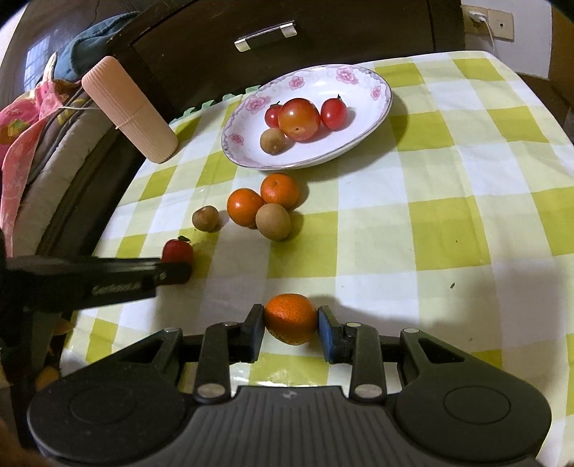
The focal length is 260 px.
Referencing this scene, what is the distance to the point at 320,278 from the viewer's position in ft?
0.615

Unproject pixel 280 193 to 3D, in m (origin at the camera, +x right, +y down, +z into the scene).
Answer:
(-0.006, -0.045, 0.212)

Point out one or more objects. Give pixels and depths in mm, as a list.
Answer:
- plate (359, 83): 248 mm
- big tomato (299, 119): 225 mm
- orange (291, 322): 130 mm
- brown fruit (273, 221): 199 mm
- loose oranges (246, 207): 213 mm

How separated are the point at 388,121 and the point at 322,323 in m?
0.213

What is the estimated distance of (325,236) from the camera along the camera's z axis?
0.661ft

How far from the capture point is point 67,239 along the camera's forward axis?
0.295m

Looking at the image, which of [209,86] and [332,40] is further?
[209,86]

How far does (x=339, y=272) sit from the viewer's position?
0.604ft

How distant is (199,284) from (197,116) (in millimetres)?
309

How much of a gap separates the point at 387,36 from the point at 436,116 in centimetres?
15.6

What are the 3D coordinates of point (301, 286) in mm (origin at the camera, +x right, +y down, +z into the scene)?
(9, 26, 190)

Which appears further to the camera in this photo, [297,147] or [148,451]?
[297,147]

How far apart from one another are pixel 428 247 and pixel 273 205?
118mm

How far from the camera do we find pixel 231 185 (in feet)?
0.885

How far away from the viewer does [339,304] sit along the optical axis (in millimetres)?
173

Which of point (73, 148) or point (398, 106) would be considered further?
point (73, 148)

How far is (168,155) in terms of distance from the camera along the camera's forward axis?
1.151 ft

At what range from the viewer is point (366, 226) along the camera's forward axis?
7.56 inches
